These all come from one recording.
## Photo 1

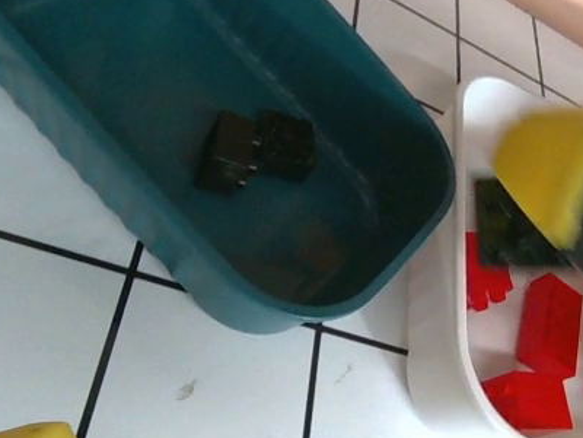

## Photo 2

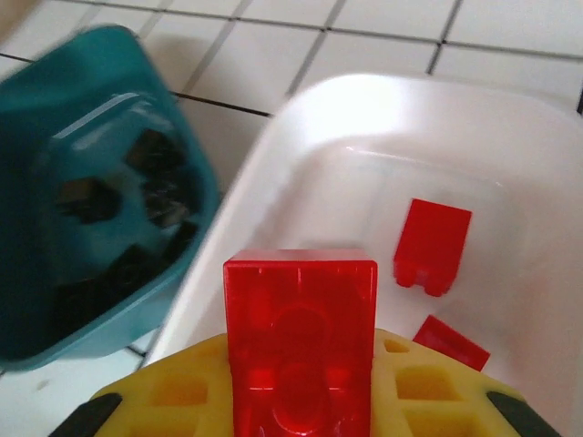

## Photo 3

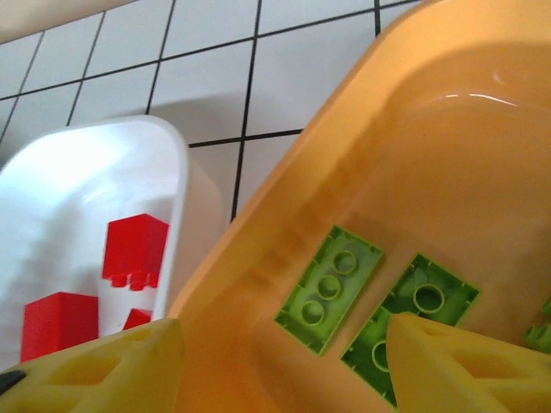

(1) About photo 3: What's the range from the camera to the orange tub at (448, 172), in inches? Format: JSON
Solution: {"estimate_in": 7.5}
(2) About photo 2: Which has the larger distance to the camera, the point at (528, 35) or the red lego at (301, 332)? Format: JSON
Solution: {"estimate": "point at (528, 35)"}
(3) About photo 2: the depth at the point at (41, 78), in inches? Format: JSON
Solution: {"estimate_in": 11.6}
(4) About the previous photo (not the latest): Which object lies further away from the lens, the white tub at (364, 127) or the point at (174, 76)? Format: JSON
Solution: {"estimate": "point at (174, 76)"}
